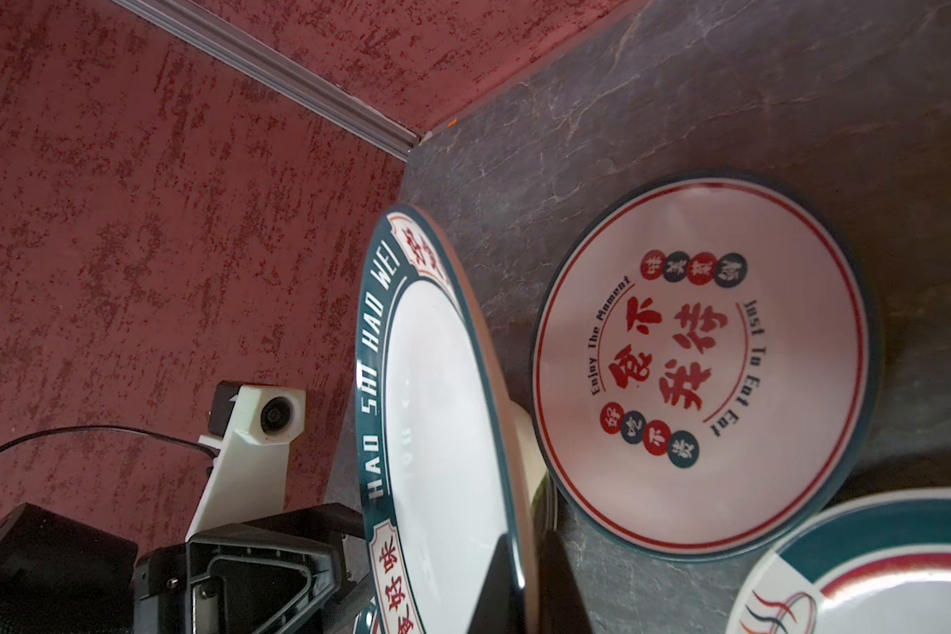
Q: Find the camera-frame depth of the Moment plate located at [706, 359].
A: roughly 228 millimeters
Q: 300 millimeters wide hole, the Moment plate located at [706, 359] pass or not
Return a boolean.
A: true
